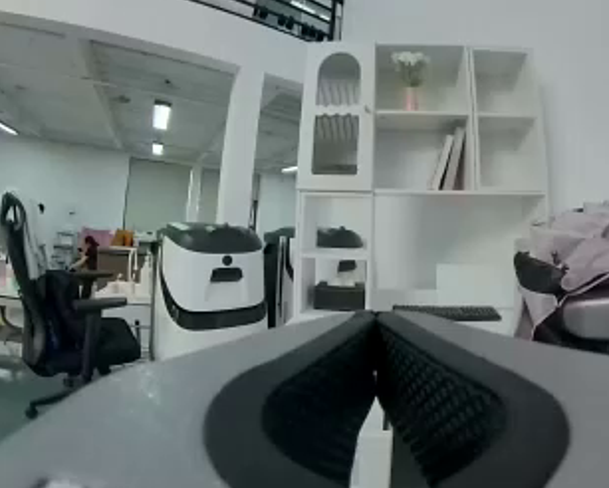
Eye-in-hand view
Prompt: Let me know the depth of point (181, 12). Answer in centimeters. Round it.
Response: 188 centimeters

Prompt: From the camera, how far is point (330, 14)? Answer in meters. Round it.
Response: 2.61 meters

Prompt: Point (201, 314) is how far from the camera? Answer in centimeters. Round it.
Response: 150 centimeters

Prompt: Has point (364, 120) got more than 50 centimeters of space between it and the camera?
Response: yep

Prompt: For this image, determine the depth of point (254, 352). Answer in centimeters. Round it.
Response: 9 centimeters

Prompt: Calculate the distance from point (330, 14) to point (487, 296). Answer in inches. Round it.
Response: 122 inches

